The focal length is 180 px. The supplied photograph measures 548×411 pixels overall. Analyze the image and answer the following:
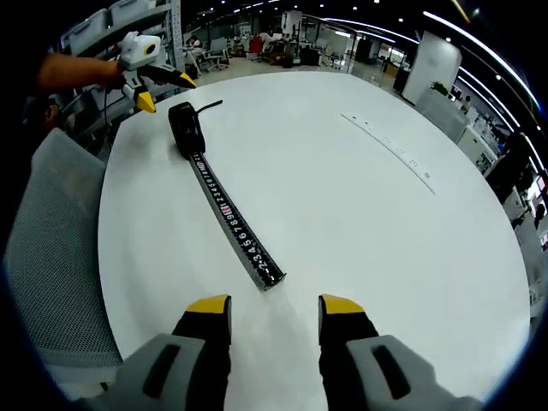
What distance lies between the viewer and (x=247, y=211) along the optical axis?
0.732ft

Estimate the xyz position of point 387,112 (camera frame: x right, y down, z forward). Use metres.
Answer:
(0.383, -0.343, 0.470)

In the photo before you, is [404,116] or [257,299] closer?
[257,299]

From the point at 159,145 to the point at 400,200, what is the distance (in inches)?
18.22

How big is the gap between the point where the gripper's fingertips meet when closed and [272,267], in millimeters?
46

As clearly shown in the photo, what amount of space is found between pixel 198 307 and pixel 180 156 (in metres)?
0.28

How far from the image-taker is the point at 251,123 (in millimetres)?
339

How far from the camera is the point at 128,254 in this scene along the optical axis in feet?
0.58

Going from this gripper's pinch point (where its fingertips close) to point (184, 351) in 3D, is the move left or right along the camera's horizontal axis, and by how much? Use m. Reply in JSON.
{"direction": "left", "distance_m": 0.041}

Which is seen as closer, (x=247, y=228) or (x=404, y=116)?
(x=247, y=228)

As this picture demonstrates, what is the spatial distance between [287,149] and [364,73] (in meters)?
5.62

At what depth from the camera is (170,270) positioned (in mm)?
174

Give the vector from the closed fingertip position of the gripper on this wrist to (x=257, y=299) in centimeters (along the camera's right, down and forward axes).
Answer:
(-2.3, 2.6, 4.1)

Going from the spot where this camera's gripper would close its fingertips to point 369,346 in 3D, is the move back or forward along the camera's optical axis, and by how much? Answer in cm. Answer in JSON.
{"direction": "back", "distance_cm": 7.7}

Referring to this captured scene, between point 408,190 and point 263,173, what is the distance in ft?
0.85

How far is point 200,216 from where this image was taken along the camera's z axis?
215 mm

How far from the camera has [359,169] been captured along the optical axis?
27.9 centimetres

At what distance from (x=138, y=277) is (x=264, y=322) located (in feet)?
0.52

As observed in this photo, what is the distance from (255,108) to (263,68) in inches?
161.97

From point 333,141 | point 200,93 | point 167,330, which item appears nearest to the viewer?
point 167,330

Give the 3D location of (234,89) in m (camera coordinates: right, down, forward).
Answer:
(-0.135, -0.389, 0.470)

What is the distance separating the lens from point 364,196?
0.810 feet

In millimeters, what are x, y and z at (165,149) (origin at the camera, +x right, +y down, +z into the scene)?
(-217, -122, 292)

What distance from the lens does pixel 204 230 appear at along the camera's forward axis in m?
0.20

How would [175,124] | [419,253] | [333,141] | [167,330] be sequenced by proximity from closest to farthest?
[167,330]
[419,253]
[175,124]
[333,141]

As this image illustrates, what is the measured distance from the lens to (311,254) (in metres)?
0.20

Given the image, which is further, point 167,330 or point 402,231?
point 402,231
